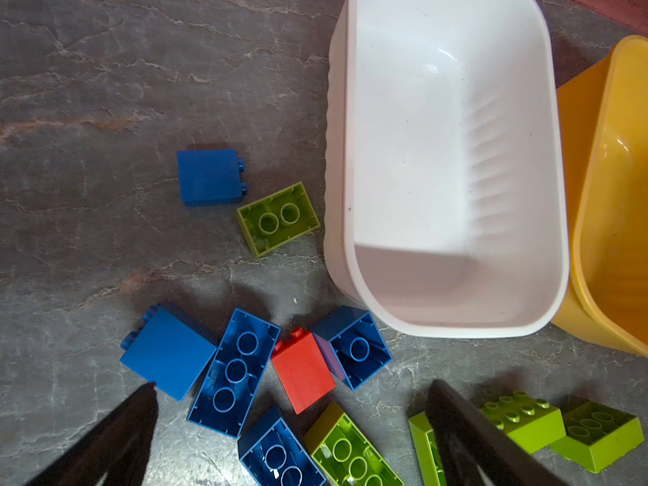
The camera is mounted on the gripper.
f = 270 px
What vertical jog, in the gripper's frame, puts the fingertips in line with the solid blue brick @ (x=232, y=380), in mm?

Down by 56 millimetres.

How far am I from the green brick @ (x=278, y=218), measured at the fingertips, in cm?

About 11.5 centimetres.

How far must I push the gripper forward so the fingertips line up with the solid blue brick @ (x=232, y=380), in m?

About 0.051 metres.

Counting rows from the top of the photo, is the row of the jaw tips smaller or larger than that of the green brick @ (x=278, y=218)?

Larger.

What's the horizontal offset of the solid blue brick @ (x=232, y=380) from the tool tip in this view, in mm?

Left by 35 millimetres.

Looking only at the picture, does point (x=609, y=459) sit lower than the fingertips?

Yes.

